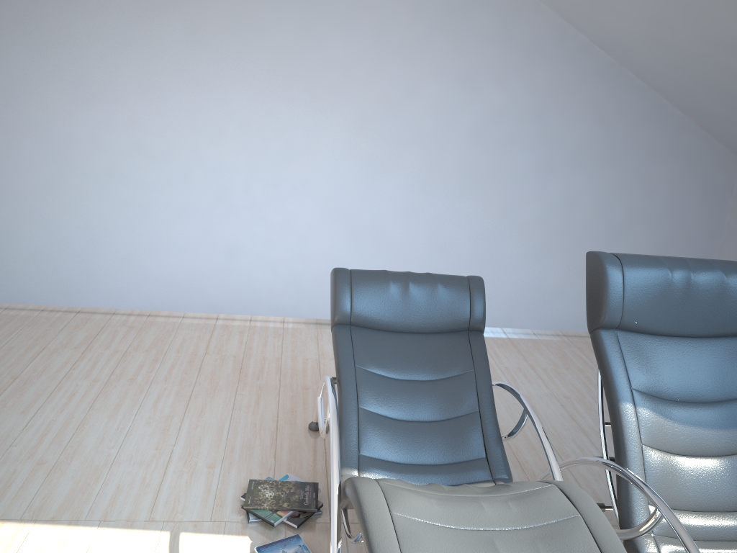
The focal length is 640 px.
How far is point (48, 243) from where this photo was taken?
4.52 metres

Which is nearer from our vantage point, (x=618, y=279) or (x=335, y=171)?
(x=618, y=279)

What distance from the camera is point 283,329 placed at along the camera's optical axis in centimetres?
474

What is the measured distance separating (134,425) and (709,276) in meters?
2.78

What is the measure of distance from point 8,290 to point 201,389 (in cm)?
191

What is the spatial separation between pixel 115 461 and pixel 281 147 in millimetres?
2385

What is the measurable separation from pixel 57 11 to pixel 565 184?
12.1 ft

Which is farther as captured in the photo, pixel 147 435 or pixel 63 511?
pixel 147 435

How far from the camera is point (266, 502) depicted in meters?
2.71

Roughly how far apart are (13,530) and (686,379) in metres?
2.68

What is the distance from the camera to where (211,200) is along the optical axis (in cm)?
455

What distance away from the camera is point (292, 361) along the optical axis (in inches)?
166

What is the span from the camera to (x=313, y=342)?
4.56m

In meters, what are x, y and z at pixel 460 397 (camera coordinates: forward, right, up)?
(2.74, 0.39, -0.52)

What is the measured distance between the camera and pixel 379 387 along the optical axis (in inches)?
107

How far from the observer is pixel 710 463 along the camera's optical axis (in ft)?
7.70

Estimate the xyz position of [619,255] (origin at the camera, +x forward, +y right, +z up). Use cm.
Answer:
(250, 98, 8)

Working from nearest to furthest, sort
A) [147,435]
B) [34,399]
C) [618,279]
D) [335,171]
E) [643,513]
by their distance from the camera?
[643,513]
[618,279]
[147,435]
[34,399]
[335,171]

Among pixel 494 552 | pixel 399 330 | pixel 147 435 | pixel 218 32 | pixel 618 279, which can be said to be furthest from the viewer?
pixel 218 32

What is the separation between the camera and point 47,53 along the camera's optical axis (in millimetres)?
4155

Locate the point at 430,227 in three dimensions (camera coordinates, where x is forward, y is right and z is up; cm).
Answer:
(477, 46, 36)

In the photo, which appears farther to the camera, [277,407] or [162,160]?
[162,160]

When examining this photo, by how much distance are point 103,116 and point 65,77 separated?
33 centimetres
